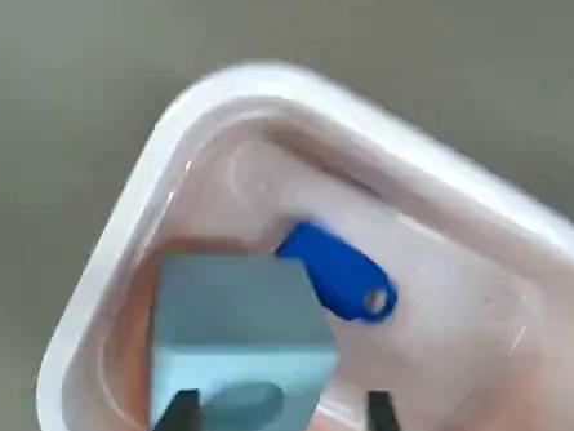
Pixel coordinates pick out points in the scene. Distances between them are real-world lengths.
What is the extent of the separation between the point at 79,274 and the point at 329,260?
0.621 feet

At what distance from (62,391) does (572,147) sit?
0.40 meters

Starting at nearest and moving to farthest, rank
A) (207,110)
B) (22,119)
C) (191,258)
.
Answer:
(207,110), (191,258), (22,119)

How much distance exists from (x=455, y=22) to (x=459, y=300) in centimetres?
21.4

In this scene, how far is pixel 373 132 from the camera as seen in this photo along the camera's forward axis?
9.53 inches

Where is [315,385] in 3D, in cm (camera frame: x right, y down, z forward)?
(1.6, 9.2, 26.6)

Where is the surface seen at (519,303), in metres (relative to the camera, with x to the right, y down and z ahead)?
(0.189, 0.072, 0.394)

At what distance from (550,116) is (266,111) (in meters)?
0.26

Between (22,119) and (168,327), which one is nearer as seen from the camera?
(168,327)

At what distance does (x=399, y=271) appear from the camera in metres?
0.39

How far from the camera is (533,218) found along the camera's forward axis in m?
0.25

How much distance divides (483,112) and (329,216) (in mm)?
145

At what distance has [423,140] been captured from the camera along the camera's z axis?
244 mm

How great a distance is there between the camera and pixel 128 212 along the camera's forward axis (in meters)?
0.24

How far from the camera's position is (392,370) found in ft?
1.29

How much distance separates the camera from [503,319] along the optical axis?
39.5 centimetres

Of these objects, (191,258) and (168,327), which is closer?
(168,327)

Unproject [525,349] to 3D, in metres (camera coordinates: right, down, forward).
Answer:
(0.196, 0.110, 0.394)

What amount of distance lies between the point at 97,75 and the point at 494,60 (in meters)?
0.30

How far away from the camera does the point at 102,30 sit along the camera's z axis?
1.213 feet

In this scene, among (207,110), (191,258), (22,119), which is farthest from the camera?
(22,119)

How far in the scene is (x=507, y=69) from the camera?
0.39 metres

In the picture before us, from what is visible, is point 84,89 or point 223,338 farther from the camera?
point 84,89
